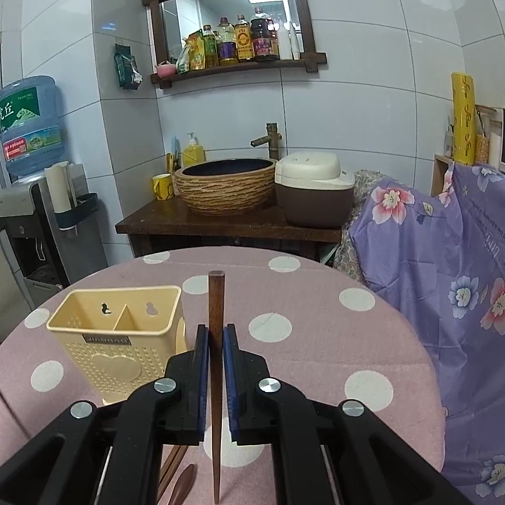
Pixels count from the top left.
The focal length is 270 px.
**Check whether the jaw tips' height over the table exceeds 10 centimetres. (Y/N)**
Y

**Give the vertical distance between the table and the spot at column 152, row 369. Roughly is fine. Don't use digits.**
ten centimetres

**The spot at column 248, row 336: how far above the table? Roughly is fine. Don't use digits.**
zero centimetres

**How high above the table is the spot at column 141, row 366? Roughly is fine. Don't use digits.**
ten centimetres

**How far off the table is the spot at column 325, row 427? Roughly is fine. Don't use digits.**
twenty-four centimetres

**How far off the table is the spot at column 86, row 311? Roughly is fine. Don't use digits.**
thirteen centimetres

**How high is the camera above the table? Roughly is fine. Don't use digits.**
thirty-one centimetres

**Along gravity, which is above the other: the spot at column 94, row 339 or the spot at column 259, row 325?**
the spot at column 94, row 339

